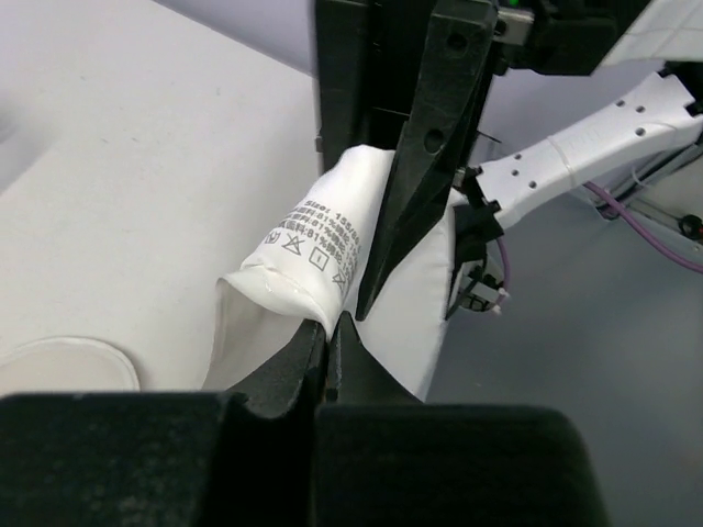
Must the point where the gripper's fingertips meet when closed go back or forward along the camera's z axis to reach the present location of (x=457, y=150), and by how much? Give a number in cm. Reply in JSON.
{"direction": "forward", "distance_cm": 2.9}

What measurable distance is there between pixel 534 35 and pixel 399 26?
0.375 ft

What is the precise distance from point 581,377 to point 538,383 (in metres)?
0.068

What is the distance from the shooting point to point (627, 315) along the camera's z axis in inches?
24.78

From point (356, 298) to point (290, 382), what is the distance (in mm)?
96

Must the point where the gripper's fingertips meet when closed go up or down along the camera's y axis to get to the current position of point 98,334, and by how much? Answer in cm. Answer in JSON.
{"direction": "down", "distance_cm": 5.3}

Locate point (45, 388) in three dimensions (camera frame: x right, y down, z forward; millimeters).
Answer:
(-288, 115, 402)

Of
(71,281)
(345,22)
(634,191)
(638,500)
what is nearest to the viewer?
(345,22)

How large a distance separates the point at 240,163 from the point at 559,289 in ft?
1.606

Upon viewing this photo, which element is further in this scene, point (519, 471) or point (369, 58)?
point (369, 58)

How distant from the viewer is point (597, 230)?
701 millimetres

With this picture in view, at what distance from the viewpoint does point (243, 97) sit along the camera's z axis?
2.125 feet

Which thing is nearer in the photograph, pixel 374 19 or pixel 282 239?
pixel 282 239

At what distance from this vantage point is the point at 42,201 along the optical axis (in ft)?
1.617

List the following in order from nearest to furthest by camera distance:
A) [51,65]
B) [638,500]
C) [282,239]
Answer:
[282,239] < [638,500] < [51,65]

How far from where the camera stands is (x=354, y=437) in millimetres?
32

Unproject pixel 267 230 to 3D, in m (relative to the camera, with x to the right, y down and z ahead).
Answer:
(-0.105, -0.046, 0.548)

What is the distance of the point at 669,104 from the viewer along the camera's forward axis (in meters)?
0.378

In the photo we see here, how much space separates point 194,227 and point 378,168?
0.413m

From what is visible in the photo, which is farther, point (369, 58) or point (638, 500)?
point (638, 500)

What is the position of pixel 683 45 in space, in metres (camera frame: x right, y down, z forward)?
(0.228, -0.151, 0.291)

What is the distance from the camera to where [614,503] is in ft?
1.606

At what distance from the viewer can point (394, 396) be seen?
3.13 inches

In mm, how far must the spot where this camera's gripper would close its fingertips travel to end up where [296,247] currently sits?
34

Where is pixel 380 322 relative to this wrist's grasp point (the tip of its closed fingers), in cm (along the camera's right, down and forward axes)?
(2.1, 1.0, 6.0)

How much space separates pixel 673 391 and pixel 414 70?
644mm

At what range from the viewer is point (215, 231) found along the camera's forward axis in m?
0.529
